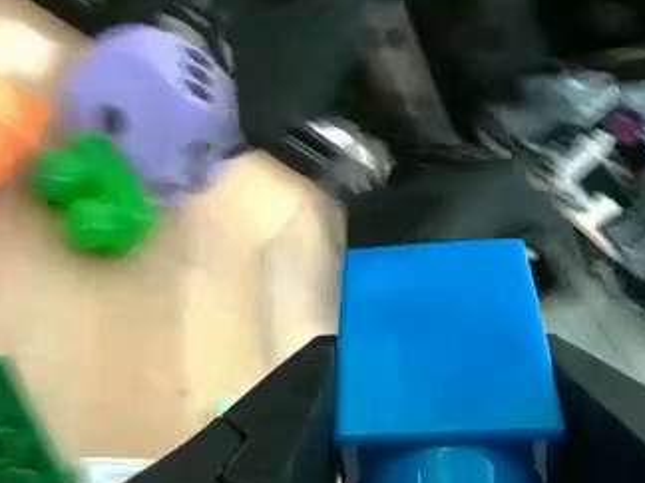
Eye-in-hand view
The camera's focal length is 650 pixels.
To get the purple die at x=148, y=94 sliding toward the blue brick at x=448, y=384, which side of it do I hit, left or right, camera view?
Left.
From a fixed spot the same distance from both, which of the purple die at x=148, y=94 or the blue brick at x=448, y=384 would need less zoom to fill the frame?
The purple die.
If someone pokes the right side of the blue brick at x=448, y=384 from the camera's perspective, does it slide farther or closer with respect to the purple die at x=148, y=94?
Closer.
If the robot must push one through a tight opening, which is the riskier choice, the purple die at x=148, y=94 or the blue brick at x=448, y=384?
The purple die.
